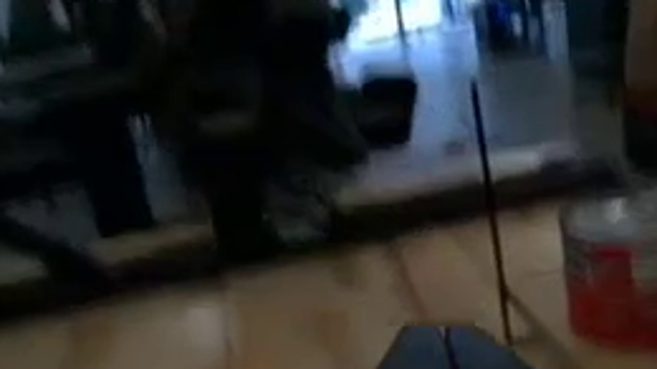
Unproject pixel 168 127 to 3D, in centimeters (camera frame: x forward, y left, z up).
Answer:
(55.7, 10.7, 3.7)

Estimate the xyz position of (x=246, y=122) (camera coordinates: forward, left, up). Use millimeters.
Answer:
(571, 56, 42)

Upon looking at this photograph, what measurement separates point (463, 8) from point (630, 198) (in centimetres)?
451.1

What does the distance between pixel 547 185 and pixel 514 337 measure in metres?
0.295

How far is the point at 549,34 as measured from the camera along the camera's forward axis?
481.6 cm

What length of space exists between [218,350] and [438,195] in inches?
12.11

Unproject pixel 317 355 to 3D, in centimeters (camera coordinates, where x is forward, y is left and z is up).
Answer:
(57.9, 0.8, -12.1)

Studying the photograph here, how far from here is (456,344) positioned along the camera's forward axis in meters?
0.096

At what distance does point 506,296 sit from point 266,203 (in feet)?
1.048

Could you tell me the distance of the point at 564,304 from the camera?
494 mm

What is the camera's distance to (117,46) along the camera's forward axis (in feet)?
2.764

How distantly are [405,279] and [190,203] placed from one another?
0.232 m

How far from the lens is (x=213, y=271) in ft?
2.605

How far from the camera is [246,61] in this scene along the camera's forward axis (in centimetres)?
62.0

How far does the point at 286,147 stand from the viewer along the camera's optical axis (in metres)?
0.569

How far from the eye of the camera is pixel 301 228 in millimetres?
788

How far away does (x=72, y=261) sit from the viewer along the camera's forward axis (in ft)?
2.464
